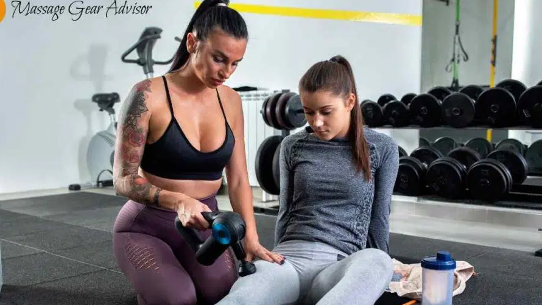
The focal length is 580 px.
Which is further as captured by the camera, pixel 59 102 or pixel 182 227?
pixel 59 102

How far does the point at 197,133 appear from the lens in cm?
184

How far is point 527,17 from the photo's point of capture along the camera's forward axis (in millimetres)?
5093

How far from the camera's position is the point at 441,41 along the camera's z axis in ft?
29.8

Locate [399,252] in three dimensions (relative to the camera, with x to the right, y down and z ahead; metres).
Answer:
(0.65, 0.51, 2.93)

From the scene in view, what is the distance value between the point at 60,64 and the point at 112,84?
0.54m

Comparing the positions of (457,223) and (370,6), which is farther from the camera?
(370,6)

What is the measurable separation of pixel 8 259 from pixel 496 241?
105 inches

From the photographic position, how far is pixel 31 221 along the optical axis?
12.5 feet

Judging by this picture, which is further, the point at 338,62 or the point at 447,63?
the point at 447,63

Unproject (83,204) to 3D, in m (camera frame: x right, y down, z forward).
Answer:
(-1.48, 0.41, 4.53)

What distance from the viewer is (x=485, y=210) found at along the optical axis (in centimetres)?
404

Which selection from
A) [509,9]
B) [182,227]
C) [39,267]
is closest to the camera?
[182,227]

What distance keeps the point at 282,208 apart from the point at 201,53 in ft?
1.85

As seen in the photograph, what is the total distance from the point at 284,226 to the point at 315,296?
11.3 inches

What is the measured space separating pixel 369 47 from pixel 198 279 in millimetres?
4882

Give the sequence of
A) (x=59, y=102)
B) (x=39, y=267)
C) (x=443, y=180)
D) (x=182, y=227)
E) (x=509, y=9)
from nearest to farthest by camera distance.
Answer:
1. (x=182, y=227)
2. (x=39, y=267)
3. (x=443, y=180)
4. (x=59, y=102)
5. (x=509, y=9)

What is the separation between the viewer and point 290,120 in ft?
11.9

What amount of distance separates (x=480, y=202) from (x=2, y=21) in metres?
4.18

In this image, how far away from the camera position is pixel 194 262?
71.3 inches

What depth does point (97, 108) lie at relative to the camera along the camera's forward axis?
18.5 feet

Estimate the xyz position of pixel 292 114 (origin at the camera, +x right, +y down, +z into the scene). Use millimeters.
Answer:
(135, -236, 3618)

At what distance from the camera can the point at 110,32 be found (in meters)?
5.63
